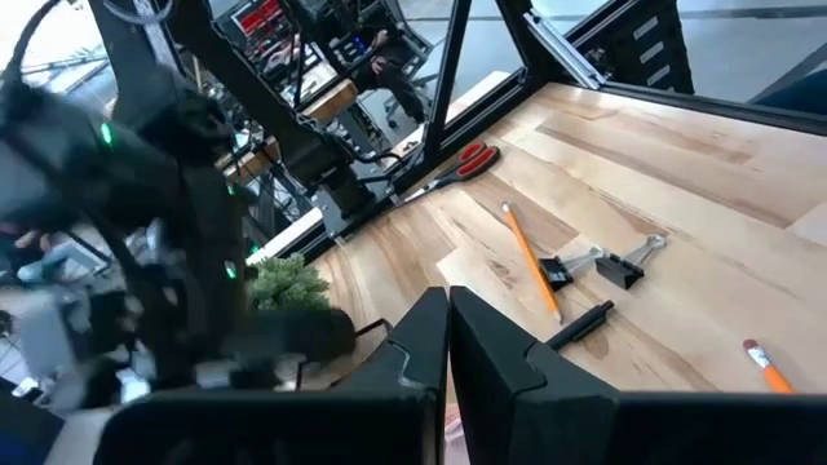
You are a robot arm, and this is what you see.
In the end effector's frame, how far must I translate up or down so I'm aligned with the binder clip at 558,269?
Down 10.3 centimeters.

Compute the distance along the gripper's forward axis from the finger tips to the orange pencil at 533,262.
27.6 centimeters.

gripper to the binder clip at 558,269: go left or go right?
Right.

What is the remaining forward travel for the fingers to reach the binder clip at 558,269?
25.2 centimeters.

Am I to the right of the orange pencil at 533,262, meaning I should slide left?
No.

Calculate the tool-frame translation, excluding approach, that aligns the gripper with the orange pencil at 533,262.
Right 10.2 centimeters and down 10.7 centimeters.

